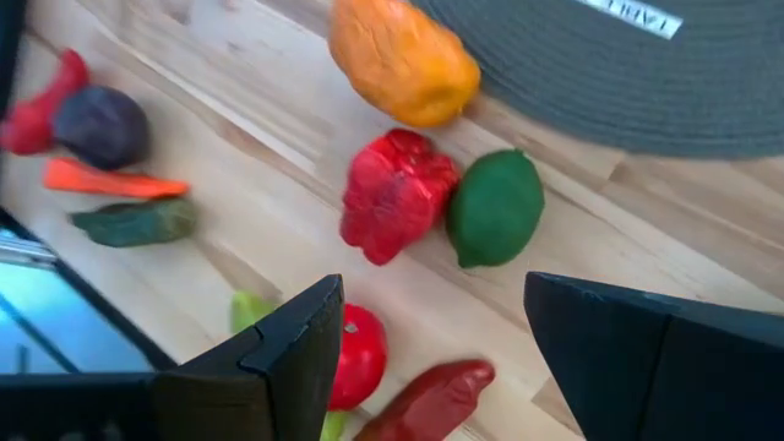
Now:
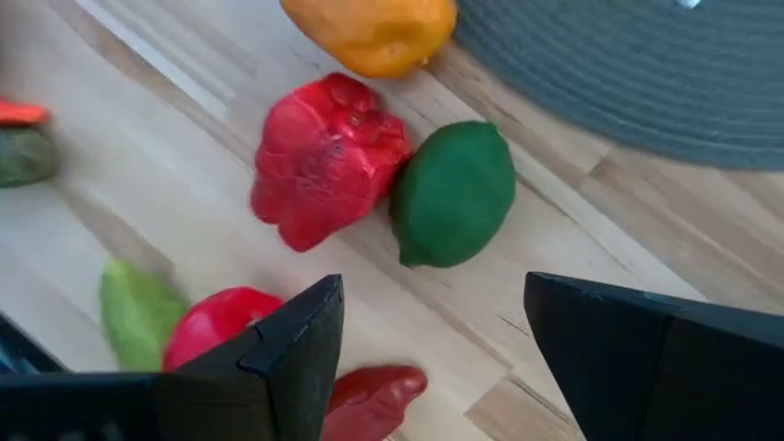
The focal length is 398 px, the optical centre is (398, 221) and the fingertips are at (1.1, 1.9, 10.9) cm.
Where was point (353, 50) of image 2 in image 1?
[406, 110]
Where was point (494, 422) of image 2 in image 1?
[559, 406]
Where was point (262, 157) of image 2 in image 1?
[348, 196]
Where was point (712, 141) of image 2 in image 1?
[710, 139]
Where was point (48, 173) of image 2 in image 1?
[190, 229]
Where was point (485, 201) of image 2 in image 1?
[520, 209]
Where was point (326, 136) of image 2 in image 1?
[393, 174]
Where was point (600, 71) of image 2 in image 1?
[603, 97]
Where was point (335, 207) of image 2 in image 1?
[404, 226]
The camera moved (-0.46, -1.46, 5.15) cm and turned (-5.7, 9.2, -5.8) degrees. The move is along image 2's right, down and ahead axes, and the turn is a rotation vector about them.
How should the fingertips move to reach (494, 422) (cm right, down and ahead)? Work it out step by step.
In image 1: (559, 406)
Lens distortion: small
Corrected for the turn = (559, 406) rotated by (5.7, -9.2, 5.8) degrees = (468, 364)
Disparity in y = 364 - 422 = -58 px
Pixels from centre = 364 - 221 = 143 px
Depth = (focal length × move down - pixels from centre × move ahead) / disparity = (398 × (-1.46) - 143 × 5.15) / (-58) = (-581.08 - 736.45) / (-58) = -1317.53 / (-58) = 22.7 cm
Right of the camera = (x - centre x) × depth / focal length = (494 - 398) × 22.7 / 398 = 5.5 cm
Down from the camera = (y - centre y) × depth / focal length = (422 - 221) × 22.7 / 398 = 11.5 cm
Offset = (right, down, depth) - fingertips = (5.5, 11.5, 22.7) - (1.1, 1.9, 10.9) = (4.4, 9.6, 11.8) cm
Is that point where the fingertips would close? no
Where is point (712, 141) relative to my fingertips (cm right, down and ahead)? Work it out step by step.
In image 1: (710, 139)
Lens distortion: small
Corrected for the turn = (710, 139) rotated by (5.7, -9.2, 5.8) degrees = (630, 134)
Disparity in x = 630 - 712 = -82 px
Pixels from centre = 630 - 398 = 232 px
Depth = (focal length × move right - pixels from centre × move ahead) / disparity = (398 × (-0.46) - 232 × 5.15) / (-82) = (-183.08 - 1194.8) / (-82) = -1377.88 / (-82) = 16.8 cm
Right of the camera = (x - centre x) × depth / focal length = (712 - 398) × 16.8 / 398 = 13.3 cm
Down from the camera = (y - centre y) × depth / focal length = (141 - 221) × 16.8 / 398 = -3.4 cm
Offset = (right, down, depth) - fingertips = (13.3, -3.4, 16.8) - (1.1, 1.9, 10.9) = (12.2, -5.3, 5.9) cm
Is that point where the fingertips would close? no
